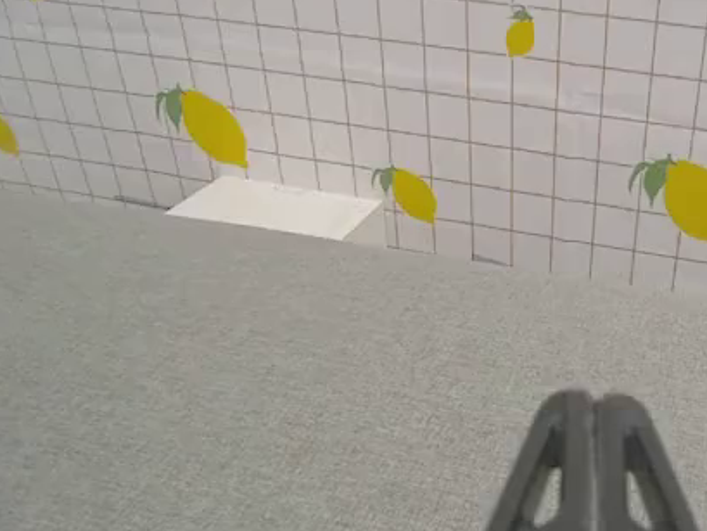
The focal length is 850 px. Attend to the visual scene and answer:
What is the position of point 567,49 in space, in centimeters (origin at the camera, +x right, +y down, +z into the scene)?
(22.0, -22.4, 87.2)

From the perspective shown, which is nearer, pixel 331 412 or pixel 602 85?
pixel 331 412

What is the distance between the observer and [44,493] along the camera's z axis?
1.078 ft

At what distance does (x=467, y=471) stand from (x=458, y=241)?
732mm

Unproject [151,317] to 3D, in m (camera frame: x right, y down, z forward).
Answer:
(-0.090, 0.025, 0.429)

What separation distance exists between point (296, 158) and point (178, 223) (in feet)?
1.896

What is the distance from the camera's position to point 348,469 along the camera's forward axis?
32.1 centimetres

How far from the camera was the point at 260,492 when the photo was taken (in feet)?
1.038

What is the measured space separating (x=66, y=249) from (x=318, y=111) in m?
0.584

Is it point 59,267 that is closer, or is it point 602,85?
point 59,267

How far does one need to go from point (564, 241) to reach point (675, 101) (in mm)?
212

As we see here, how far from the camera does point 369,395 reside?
0.360 metres

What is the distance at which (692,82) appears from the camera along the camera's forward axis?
2.701 feet

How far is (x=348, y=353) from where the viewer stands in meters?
0.389

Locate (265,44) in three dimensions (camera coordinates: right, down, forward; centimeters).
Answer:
(-9.1, -24.9, 103.8)

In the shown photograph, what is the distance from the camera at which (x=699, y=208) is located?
87.8cm

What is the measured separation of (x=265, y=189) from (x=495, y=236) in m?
0.298

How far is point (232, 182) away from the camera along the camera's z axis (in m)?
1.151

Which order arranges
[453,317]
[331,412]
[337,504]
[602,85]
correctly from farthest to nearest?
[602,85] → [453,317] → [331,412] → [337,504]

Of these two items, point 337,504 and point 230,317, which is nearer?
point 337,504

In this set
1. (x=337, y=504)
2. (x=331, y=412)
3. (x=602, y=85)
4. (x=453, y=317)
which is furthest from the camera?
(x=602, y=85)

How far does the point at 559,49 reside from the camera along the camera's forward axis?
87.7 centimetres

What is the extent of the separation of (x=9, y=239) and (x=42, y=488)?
0.222 m
